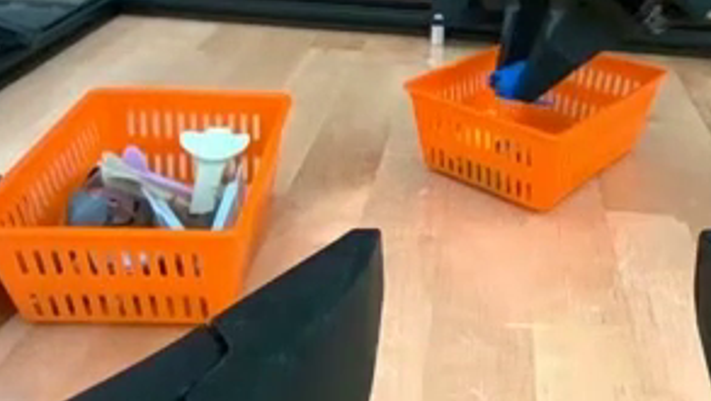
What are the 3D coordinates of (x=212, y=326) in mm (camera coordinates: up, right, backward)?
(-12, -13, -79)

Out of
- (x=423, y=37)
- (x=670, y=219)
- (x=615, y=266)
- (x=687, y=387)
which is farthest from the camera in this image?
(x=423, y=37)

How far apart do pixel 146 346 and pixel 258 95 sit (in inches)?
6.25

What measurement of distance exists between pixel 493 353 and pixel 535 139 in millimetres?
136

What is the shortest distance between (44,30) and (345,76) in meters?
0.251

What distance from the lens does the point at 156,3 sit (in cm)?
79.9

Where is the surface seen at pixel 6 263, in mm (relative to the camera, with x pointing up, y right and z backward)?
(-25, -143, -351)

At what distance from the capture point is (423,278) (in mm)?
406

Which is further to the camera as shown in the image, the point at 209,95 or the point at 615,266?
the point at 209,95

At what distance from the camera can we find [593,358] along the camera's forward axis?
0.352 m

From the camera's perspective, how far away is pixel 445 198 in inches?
18.87

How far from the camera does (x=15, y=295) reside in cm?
36.4

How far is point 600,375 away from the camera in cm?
34.2

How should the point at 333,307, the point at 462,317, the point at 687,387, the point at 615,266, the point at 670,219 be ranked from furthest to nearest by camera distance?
the point at 670,219 → the point at 615,266 → the point at 462,317 → the point at 687,387 → the point at 333,307

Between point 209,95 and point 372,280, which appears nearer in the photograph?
point 372,280

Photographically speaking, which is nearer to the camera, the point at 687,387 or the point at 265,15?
the point at 687,387

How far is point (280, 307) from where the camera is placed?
0.269 feet

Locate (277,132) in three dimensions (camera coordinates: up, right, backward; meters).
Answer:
(0.038, -0.041, -0.438)

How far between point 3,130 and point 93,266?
255 millimetres

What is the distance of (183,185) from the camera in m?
0.445

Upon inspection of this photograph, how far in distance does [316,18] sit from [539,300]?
1.530 ft

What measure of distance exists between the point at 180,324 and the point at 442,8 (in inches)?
18.38

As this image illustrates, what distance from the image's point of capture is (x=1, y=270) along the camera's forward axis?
35.4cm
